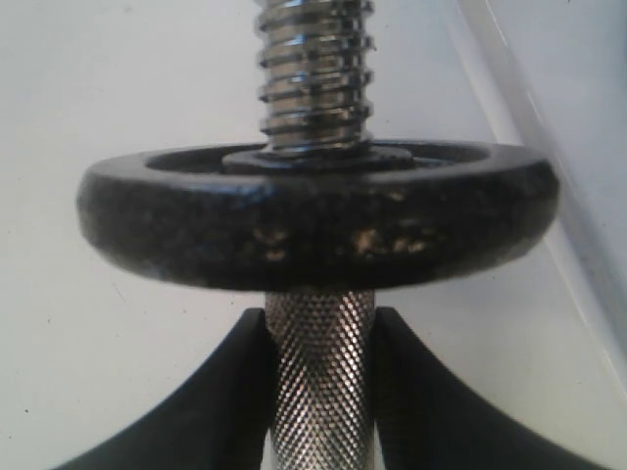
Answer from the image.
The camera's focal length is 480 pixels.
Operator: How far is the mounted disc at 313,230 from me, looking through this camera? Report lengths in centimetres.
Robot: approximately 5.9 cm
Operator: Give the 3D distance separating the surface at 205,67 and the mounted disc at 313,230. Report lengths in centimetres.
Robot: approximately 17.2 cm
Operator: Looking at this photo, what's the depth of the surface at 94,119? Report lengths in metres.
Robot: approximately 0.223 m
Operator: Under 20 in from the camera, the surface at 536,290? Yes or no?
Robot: yes
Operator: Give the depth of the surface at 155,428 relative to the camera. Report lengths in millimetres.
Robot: approximately 69 mm
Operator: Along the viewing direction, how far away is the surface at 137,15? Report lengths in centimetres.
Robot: approximately 22.2 cm
